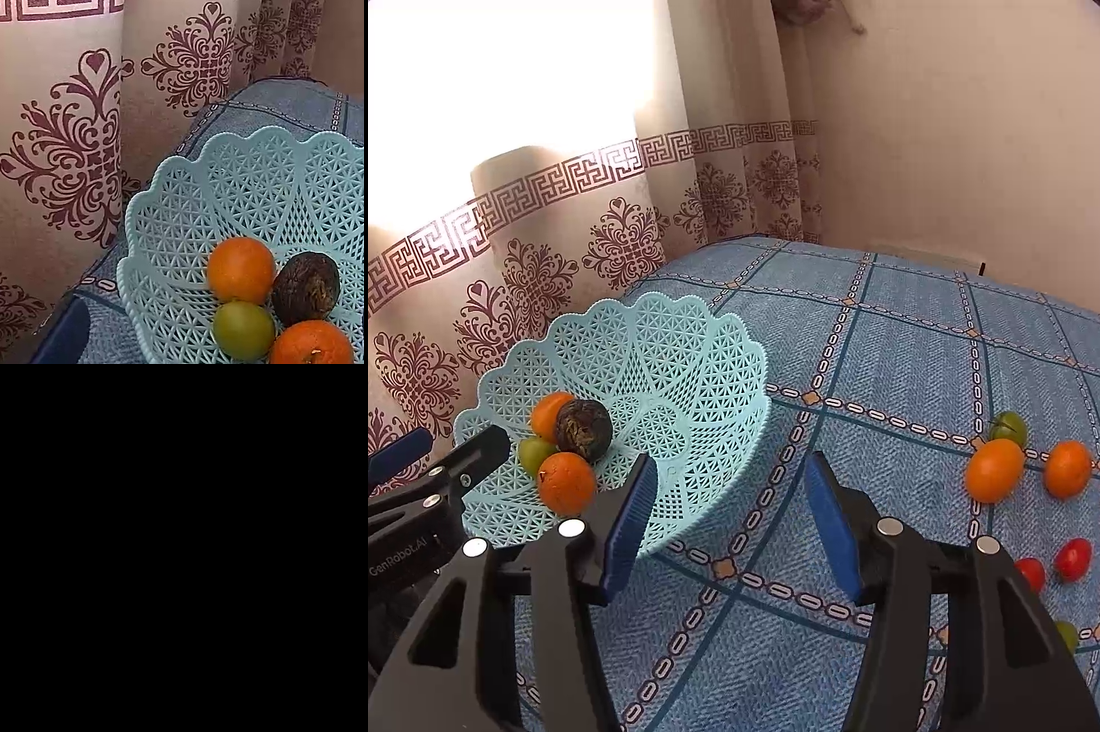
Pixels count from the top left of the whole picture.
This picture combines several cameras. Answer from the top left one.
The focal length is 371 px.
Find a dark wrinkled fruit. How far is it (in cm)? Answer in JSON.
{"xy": [305, 289], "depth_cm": 17.9}
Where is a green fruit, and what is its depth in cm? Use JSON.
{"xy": [245, 330], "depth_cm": 15.9}
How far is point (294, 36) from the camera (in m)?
0.76
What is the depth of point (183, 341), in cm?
15.7
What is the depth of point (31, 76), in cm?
17.7
